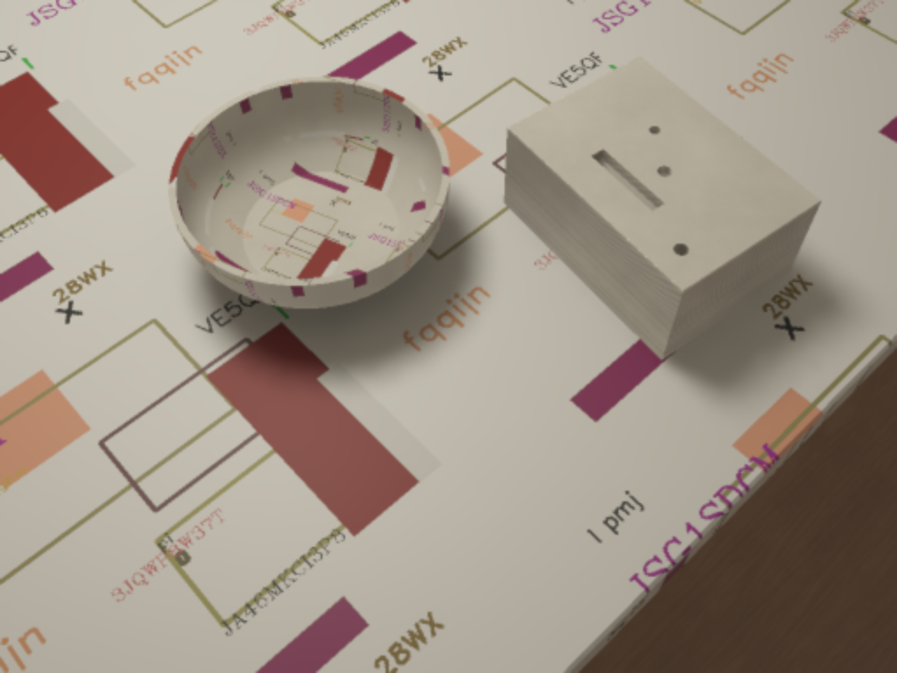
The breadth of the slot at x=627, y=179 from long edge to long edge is 9 mm.
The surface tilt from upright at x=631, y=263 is 0°.
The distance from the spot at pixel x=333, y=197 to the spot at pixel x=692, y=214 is 227 mm.
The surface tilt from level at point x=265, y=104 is 85°.
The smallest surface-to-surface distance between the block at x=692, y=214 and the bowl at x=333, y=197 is 36 mm.
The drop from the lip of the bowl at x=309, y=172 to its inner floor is 51 mm.
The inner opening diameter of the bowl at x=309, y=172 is 154 mm.
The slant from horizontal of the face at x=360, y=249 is 0°.
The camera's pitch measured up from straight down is 34°.
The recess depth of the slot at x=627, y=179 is 8 mm.
